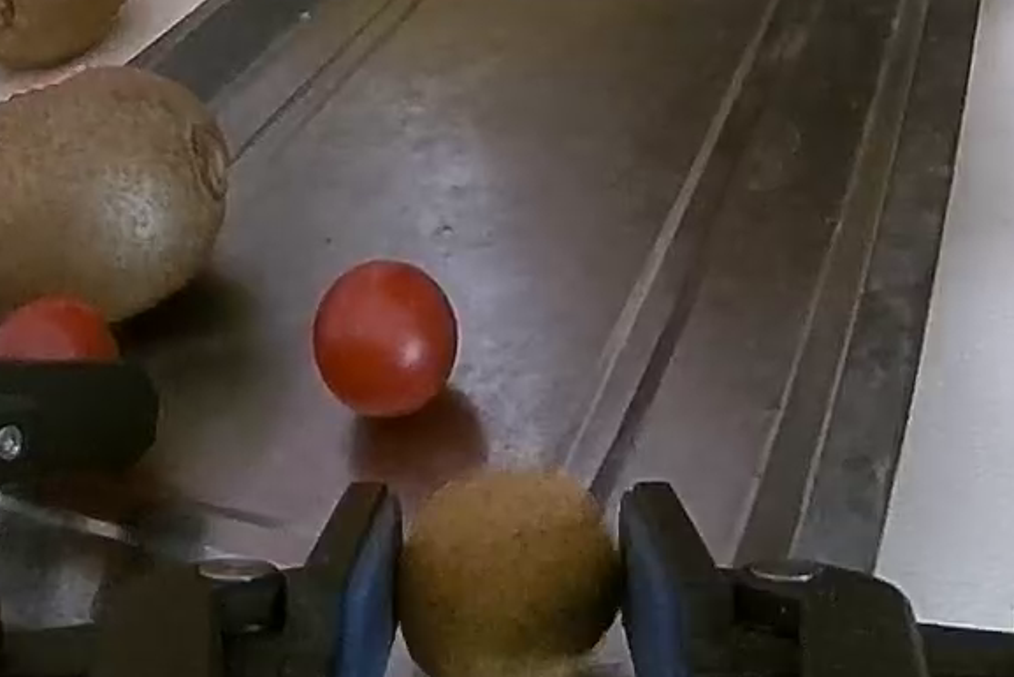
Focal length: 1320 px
Trimming the image from the bottom edge upward, which of the tomato located at (x=385, y=334) or the kiwi stays visible longer?
The kiwi
In top-left-origin pixel coordinates, is the y of the tomato located at (x=385, y=334) minus the y of the small round brown fruit located at (x=501, y=577) negative or positive?
Negative
Looking at the front of a transparency of this image, is the kiwi on the right or left of the tomato located at (x=385, y=334)?
Left
If you read the photo like a line of Hebrew text, does the kiwi come after or before the middle?
After
If you set aside whichever of the small round brown fruit located at (x=501, y=577) and the kiwi is farther from the camera, is the small round brown fruit located at (x=501, y=577) what remains?
Yes
Scanning this photo from bottom to top, which of the kiwi or the small round brown fruit located at (x=501, y=577) do you reach last?
The kiwi
